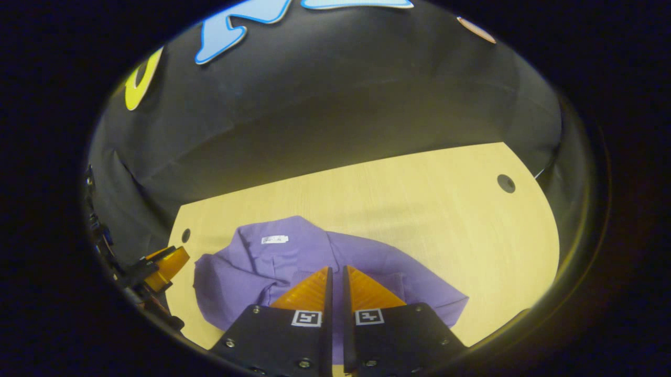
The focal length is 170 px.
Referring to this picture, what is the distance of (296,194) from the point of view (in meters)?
0.35

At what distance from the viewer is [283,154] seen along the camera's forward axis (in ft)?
1.12

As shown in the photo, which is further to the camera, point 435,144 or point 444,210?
point 435,144

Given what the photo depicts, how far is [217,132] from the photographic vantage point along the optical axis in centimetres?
26.1

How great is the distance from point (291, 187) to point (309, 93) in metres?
0.23

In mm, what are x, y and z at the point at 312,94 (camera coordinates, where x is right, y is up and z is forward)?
(-40, 182, 230)

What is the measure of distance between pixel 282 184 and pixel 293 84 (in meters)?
0.25

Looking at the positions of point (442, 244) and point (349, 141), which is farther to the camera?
point (349, 141)

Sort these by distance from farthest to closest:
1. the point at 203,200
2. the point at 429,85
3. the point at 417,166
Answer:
the point at 203,200
the point at 417,166
the point at 429,85

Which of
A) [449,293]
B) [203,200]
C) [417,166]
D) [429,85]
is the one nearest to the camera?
[449,293]

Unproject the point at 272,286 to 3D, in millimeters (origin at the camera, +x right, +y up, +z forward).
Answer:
(-100, -168, 214)

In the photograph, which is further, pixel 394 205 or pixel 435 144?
pixel 435 144

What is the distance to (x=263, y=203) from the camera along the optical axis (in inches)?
14.02

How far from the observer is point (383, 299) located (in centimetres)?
8.5

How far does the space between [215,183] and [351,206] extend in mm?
386

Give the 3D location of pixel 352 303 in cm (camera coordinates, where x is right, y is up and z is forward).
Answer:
(1.0, -7.7, 8.2)

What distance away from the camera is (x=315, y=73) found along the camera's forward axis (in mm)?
195

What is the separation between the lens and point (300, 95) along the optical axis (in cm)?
22.9

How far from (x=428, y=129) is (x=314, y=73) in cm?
26.8

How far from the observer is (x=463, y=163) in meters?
0.30

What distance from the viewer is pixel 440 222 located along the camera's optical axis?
0.24 m

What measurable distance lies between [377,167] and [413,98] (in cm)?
18.3

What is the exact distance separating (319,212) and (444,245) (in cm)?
22.9
